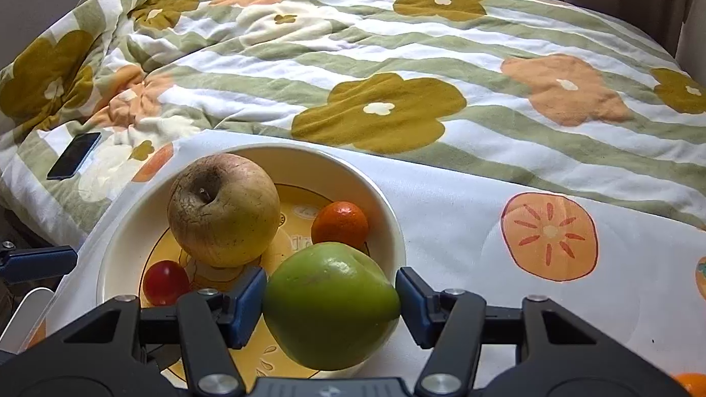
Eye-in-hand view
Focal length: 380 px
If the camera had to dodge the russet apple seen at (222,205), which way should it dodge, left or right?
Right.

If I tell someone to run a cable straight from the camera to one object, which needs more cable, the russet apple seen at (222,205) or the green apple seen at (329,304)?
The russet apple.

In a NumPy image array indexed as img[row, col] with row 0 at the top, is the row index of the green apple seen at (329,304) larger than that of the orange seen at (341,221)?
Yes.

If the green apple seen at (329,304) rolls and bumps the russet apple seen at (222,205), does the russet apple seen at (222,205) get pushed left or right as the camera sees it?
Left.

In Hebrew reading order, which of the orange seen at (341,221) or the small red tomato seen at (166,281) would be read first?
The orange.

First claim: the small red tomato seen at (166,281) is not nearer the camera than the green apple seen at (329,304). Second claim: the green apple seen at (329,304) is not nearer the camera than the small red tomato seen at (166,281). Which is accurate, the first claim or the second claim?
The first claim.

